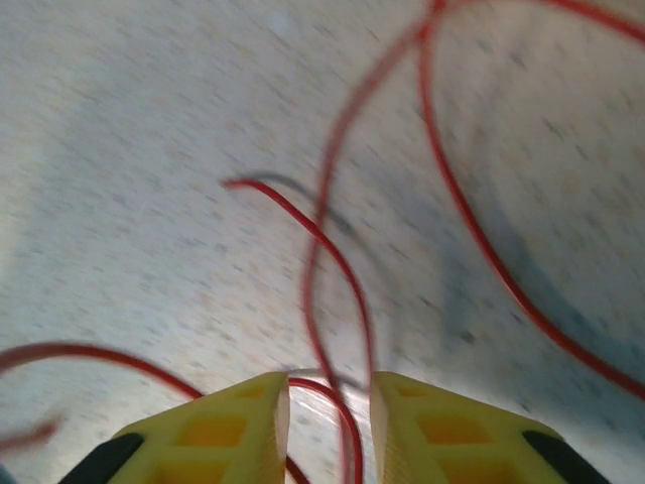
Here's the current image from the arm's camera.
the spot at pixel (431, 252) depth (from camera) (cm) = 13
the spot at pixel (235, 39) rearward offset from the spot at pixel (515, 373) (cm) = 5
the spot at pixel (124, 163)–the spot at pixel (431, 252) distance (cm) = 16
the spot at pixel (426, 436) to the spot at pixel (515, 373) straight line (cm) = 6
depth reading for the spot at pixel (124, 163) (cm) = 20
